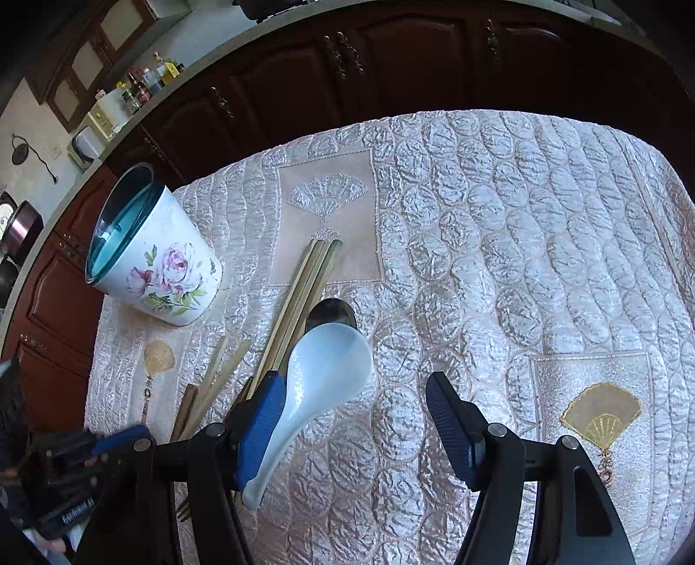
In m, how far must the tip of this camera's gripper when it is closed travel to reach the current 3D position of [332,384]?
0.044

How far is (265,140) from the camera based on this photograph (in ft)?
2.650

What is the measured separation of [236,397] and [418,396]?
0.133 metres

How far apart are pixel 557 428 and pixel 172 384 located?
30.9 centimetres

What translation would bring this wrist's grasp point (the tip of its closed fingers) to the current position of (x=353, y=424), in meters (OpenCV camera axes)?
(0.001, 0.034, 0.023)

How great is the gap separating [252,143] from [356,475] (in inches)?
41.22

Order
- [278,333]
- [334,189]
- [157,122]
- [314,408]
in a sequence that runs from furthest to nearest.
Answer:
1. [157,122]
2. [334,189]
3. [278,333]
4. [314,408]

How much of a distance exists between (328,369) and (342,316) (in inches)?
1.44

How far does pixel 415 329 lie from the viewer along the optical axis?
0.170 metres

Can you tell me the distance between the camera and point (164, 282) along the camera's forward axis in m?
0.192

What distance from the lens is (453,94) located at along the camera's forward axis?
60.7 cm

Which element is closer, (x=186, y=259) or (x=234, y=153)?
(x=186, y=259)

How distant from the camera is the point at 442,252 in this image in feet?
0.618

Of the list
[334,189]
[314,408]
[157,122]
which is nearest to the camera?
[314,408]

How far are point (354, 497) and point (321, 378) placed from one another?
0.081m

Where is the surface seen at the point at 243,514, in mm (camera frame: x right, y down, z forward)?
(-75, 145, 137)

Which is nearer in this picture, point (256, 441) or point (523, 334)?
point (256, 441)

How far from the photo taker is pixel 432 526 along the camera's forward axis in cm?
10.5

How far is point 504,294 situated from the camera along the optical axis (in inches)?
6.32

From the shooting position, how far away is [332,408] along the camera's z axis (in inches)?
6.36

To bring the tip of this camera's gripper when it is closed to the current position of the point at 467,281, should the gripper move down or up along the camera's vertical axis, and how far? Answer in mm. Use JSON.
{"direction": "up", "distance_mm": 55}

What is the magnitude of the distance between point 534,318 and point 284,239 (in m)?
0.219

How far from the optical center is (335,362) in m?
0.175

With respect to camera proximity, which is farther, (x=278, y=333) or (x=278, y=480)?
(x=278, y=333)

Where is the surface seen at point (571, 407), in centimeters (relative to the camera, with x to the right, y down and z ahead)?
(13.1, 5.9, 11.1)

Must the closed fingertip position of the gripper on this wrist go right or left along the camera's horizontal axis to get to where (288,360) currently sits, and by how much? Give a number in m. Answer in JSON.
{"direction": "left", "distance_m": 0.045}

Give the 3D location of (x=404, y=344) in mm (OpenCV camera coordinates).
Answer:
(34, 23, 168)
